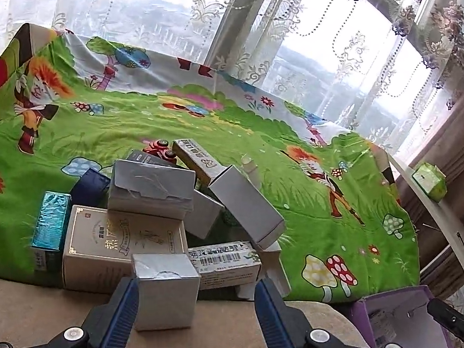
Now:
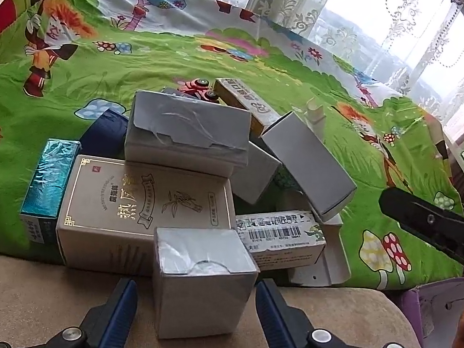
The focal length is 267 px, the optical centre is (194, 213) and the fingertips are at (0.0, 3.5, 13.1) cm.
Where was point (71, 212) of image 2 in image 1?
[73, 244]
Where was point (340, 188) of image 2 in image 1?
[268, 223]
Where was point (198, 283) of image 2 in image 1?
[163, 286]
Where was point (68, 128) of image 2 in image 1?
[57, 182]
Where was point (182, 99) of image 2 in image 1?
[147, 166]
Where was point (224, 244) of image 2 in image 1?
[178, 263]
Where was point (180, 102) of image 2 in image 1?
[146, 168]
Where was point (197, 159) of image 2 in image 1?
[158, 208]
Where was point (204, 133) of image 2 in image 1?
[162, 189]
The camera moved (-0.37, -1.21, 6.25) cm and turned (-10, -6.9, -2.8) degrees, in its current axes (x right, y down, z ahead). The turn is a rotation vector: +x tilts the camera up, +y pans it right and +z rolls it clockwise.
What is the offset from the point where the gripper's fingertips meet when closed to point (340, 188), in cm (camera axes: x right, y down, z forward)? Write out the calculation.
Match in image 1: (268, 223)
Lens distortion: too large to triangulate
Depth ≈ 17.3 cm
Right of the camera ≈ 10.6 cm
Down from the camera ≈ -1.8 cm
Offset = (right, down, depth) - fingertips = (10.6, -1.8, 17.3) - (0.0, 3.5, 13.1) = (10.6, -5.3, 4.2) cm
Would the fingertips close on that exact spot? no
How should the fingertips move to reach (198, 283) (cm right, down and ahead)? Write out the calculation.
Match in image 1: (163, 286)
Lens distortion: small
Corrected for the turn = (163, 286) rotated by (10, 6.9, 2.8) degrees = (194, 237)
Disparity in y = 237 - 283 = -46 px
Pixels from centre = 237 - 213 = 24 px
Depth = (focal length * move down - pixels from centre * move ahead) / disparity = (267 * (-1.21) - 24 * 6.25) / (-46) = (-323.07 - 150) / (-46) = -473.07 / (-46) = 10.3 cm
Right of the camera = (x - centre x) * depth / focal length = (198 - 194) * 10.3 / 267 = 0.2 cm
Down from the camera = (y - centre y) * depth / focal length = (283 - 213) * 10.3 / 267 = 2.7 cm
Offset = (right, down, depth) - fingertips = (0.2, 2.7, 10.3) - (0.0, 3.5, 13.1) = (0.2, -0.8, -2.8) cm
Would the fingertips close on that exact spot? maybe
